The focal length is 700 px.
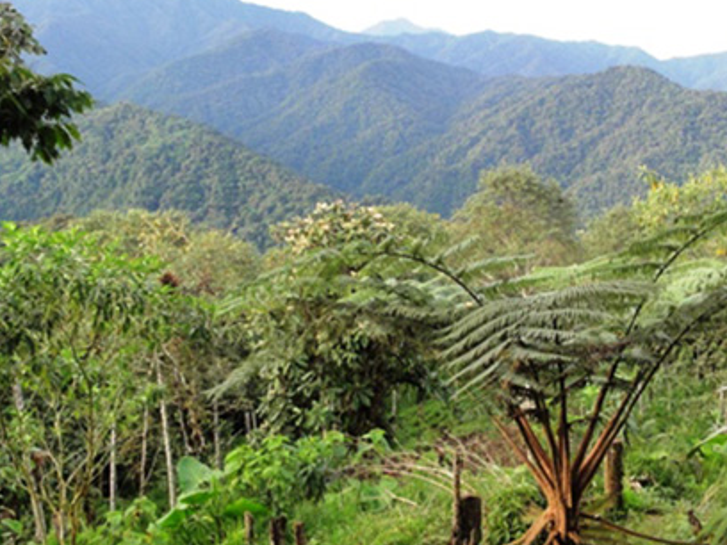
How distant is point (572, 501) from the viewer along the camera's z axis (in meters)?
2.32

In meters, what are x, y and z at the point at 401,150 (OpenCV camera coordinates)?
(3.69, -11.79, 67.20)

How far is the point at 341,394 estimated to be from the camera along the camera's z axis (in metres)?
5.39

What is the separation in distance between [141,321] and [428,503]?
156 centimetres

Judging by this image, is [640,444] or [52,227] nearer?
[640,444]

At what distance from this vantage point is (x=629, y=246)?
2.51 m

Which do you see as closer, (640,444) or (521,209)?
(640,444)

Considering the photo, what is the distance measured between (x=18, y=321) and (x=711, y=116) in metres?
48.1

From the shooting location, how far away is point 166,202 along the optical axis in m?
36.5

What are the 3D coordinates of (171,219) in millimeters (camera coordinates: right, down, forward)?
(-4356, -1201, 15909)

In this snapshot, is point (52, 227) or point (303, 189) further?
point (303, 189)

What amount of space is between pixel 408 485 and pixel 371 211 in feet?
10.3

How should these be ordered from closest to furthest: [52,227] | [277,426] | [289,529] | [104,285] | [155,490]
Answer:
[104,285] → [289,529] → [277,426] → [155,490] → [52,227]

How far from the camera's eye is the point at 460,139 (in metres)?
62.4

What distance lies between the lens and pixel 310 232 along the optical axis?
6482mm

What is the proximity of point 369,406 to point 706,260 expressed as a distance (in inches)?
130

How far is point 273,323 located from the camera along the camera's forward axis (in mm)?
5521

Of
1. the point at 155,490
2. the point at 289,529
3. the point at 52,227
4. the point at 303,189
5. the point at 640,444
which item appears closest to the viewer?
the point at 289,529

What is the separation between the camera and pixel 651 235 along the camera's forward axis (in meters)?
2.42

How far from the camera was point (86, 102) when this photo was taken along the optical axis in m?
1.85

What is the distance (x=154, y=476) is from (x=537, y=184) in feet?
52.9

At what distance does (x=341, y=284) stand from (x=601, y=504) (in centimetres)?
125

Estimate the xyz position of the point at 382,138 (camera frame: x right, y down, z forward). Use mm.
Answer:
(1890, -13648, 70562)
